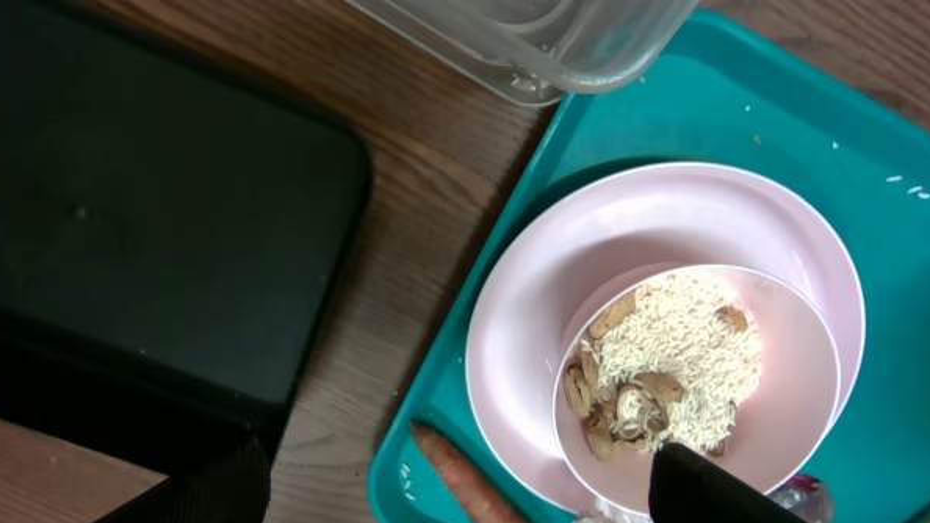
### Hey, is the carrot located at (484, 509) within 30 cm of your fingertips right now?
yes

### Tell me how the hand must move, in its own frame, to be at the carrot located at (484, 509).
right by 1.2 cm; down by 15.2 cm; forward by 11.7 cm

